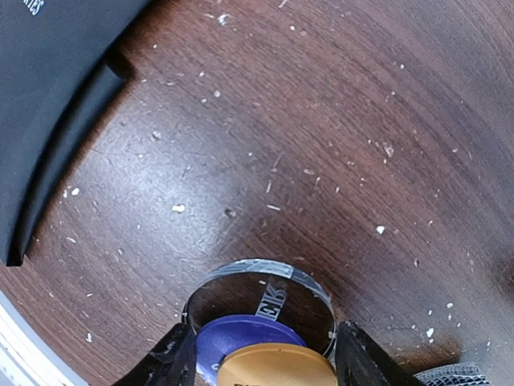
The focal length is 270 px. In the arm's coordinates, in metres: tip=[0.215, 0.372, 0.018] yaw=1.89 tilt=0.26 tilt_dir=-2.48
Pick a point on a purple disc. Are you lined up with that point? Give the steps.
Purple disc: at (241, 334)
Where the gripper would land: (264, 337)
Error right in the picture ≈ -0.006 m
Error up in the picture ≈ 0.013 m
Picture right, in the arm's axes = (cos(yaw), sin(yaw)) = (cos(1.89), sin(1.89)) = (-0.314, 0.949)
Picture up, in the arm's axes = (-sin(yaw), cos(yaw)) = (-0.949, -0.314)
Move = error right * picture right + error up * picture up = -0.006 * (-0.314, 0.949) + 0.013 * (-0.949, -0.314) = (-0.010, -0.010) m
Target = tip + move = (0.215, 0.372) + (-0.010, -0.010) = (0.205, 0.362) m
Distance to move = sqrt((-0.010)^2 + (-0.010)^2) = 0.014 m
Lined up (within 0.02 m)? 0.014 < 0.02, so yes
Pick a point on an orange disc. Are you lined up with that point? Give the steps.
Orange disc: at (277, 368)
Where the gripper would land: (264, 337)
Error right in the picture ≈ 0.006 m
Error up in the picture ≈ 0.005 m, ignoring height (the point only appears below the landing spot because of the viewpoint)
Picture right, in the arm's axes = (cos(yaw), sin(yaw)) = (cos(1.89), sin(1.89)) = (-0.314, 0.949)
Picture up, in the arm's axes = (-sin(yaw), cos(yaw)) = (-0.949, -0.314)
Move = error right * picture right + error up * picture up = 0.006 * (-0.314, 0.949) + 0.005 * (-0.949, -0.314) = (-0.007, 0.004) m
Target = tip + move = (0.215, 0.372) + (-0.007, 0.004) = (0.208, 0.376) m
Distance to move = sqrt((-0.007)^2 + 0.004^2) = 0.008 m
Lined up (within 0.02 m)? 0.008 < 0.02, so yes
